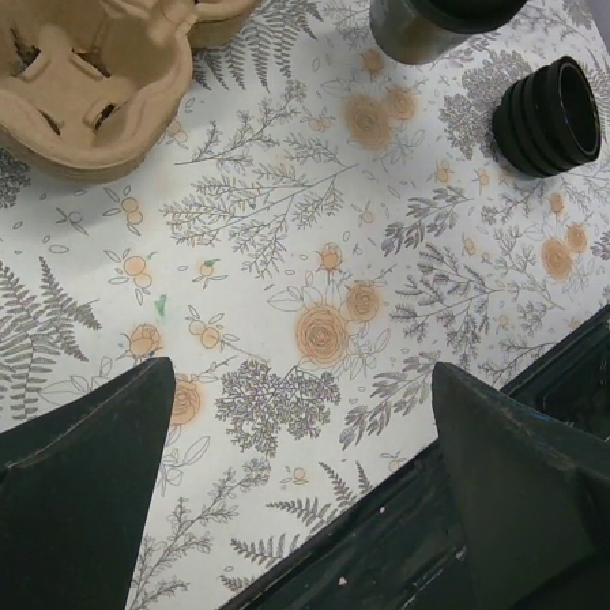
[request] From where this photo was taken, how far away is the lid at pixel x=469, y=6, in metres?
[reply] Roughly 0.314 metres.
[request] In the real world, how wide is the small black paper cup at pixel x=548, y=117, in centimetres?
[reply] It's about 9.5 centimetres across.
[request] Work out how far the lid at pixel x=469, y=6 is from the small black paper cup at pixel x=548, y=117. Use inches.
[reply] 5.9 inches
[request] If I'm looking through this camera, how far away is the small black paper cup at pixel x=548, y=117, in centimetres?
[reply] Around 42.4 centimetres.
